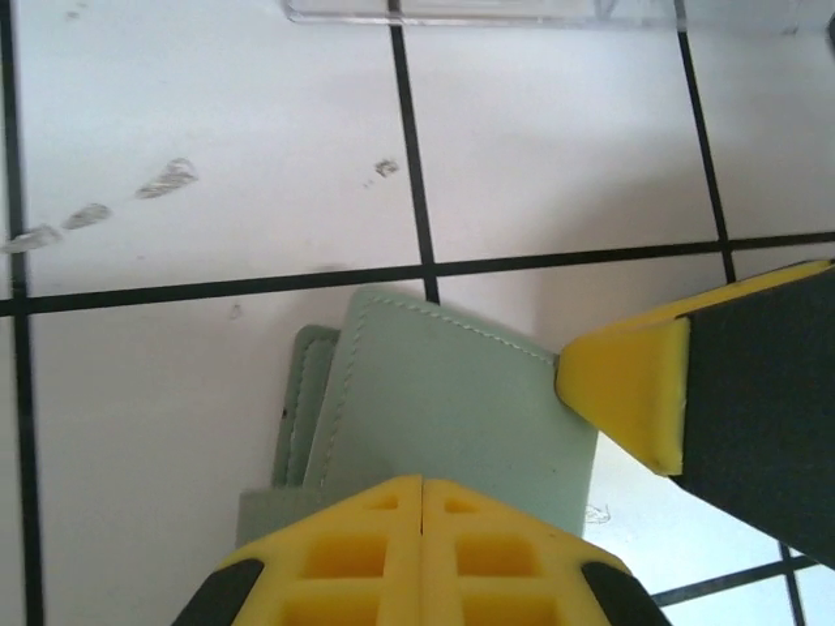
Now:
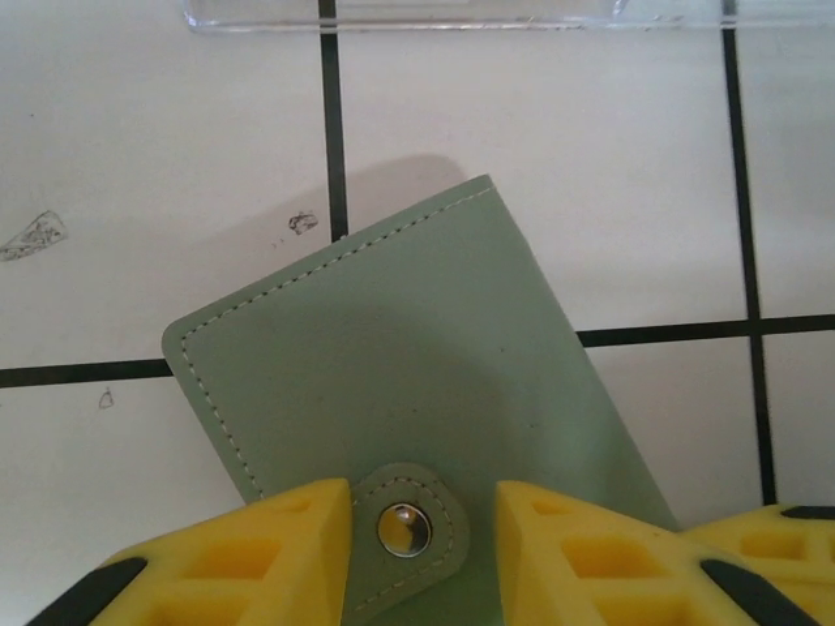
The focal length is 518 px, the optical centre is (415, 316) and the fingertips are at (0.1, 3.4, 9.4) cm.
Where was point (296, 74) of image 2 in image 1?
[373, 55]
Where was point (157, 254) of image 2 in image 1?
[271, 194]
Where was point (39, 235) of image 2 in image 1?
[174, 177]
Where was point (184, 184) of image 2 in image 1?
[290, 138]
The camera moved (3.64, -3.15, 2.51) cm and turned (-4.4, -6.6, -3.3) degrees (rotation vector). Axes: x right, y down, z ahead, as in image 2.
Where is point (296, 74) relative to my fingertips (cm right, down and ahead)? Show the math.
Same point in image 1: (373, 55)
Lens distortion: small
With the camera's turn undone = (373, 55) rotated by (4.4, 6.6, 3.3) degrees = (449, 3)
Parallax in x = 449 - 296 = 153 px
Pixels from centre = 449 - 415 = 34 px
Depth = (focal length * move right - pixels from centre * move ahead) / parallax = (518 * 3.64 - 34 * 2.51) / 153 = (1885.52 - 85.34) / 153 = 1800.18 / 153 = 11.8 cm
Right of the camera = (x - centre x) * depth / focal length = (296 - 415) * 11.8 / 518 = -2.7 cm
Down from the camera = (y - centre y) * depth / focal length = (74 - 316) * 11.8 / 518 = -5.5 cm
From the fingertips = (right, down, depth) - fingertips = (-2.7, -5.5, 11.8) - (0.1, 3.4, 9.4) = (-2.8, -8.9, 2.4) cm
Would closing now pinch that exact spot? no
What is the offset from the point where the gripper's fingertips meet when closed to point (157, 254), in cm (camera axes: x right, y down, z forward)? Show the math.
Same point in image 1: (271, 194)
Lens distortion: small
With the camera's turn undone = (271, 194) rotated by (4.4, 6.6, 3.3) degrees = (339, 148)
Parallax in x = 339 - 157 = 182 px
Pixels from centre = 339 - 415 = -76 px
Depth = (focal length * move right - pixels from centre * move ahead) / parallax = (518 * 3.64 - (-76) * 2.51) / 182 = (1885.52 - (-190.76)) / 182 = 2076.28 / 182 = 11.4 cm
Right of the camera = (x - centre x) * depth / focal length = (157 - 415) * 11.4 / 518 = -5.7 cm
Down from the camera = (y - centre y) * depth / focal length = (254 - 316) * 11.4 / 518 = -1.4 cm
From the fingertips = (right, down, depth) - fingertips = (-5.7, -1.4, 11.4) - (0.1, 3.4, 9.4) = (-5.8, -4.8, 2.0) cm
Would closing now pinch that exact spot? no
